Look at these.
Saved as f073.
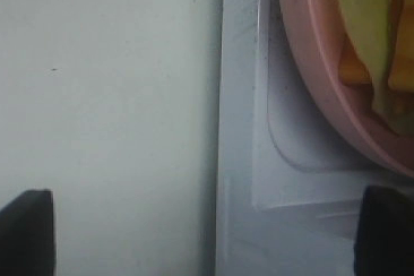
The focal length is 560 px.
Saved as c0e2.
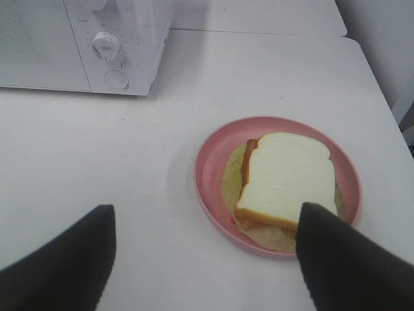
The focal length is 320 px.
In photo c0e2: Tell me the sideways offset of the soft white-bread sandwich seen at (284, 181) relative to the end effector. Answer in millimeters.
right: 96
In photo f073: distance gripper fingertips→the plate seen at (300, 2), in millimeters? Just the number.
132
